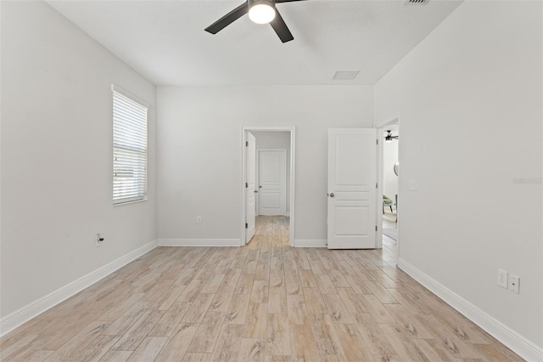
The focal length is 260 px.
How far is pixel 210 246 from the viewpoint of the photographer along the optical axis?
4.37 meters

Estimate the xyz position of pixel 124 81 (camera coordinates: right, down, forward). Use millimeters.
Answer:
(-1993, -1350, 3480)

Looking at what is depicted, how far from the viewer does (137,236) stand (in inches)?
151

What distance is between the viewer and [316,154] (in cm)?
438

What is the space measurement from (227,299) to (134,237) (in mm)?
2034

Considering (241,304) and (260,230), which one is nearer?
(241,304)

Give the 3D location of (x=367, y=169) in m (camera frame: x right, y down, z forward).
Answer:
(1.59, -0.19, 4.24)

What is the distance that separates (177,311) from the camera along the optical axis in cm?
225

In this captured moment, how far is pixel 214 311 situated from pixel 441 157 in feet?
8.57

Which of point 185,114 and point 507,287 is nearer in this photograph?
point 507,287

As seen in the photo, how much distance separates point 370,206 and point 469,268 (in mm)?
2097

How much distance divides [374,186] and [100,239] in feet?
13.0

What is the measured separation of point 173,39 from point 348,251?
3.81 metres

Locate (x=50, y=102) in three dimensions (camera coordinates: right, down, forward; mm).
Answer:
(-2017, -716, 2346)

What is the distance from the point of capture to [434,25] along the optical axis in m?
2.62

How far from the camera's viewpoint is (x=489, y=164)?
200 cm

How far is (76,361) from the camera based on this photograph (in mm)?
1626

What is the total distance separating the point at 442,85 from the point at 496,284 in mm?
1836

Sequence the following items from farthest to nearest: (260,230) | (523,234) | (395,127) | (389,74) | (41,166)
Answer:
(395,127) → (260,230) → (389,74) → (41,166) → (523,234)

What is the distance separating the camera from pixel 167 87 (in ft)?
14.4

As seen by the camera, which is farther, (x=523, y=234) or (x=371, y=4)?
(x=371, y=4)

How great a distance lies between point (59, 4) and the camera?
2.35 metres

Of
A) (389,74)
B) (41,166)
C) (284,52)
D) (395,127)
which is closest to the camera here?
(41,166)
